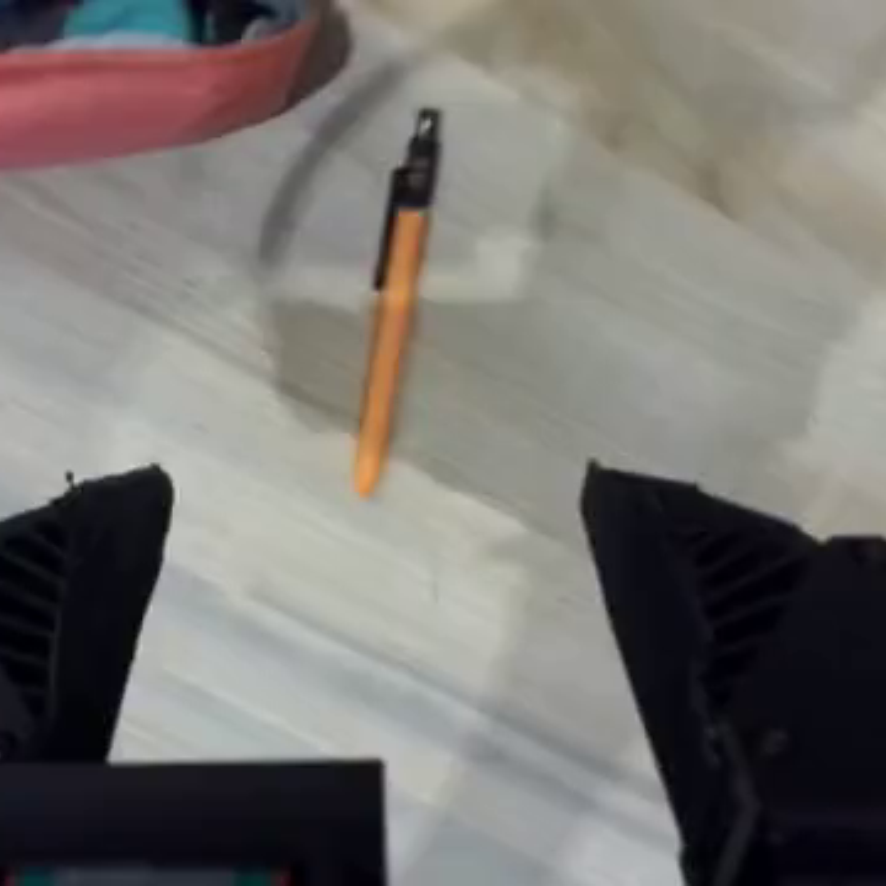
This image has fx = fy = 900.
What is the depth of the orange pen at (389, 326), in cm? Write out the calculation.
True size ≈ 14.4 cm
Edges: (364, 496), (423, 109)
Apparent size = √((423 - 364)² + (496 - 109)²) = 391 px
Distance = focal length · true size / apparent size = 900 · 14.4 / 391 = 33.1 cm
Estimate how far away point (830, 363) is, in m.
0.321
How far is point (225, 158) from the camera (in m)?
0.317
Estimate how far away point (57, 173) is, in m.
0.325
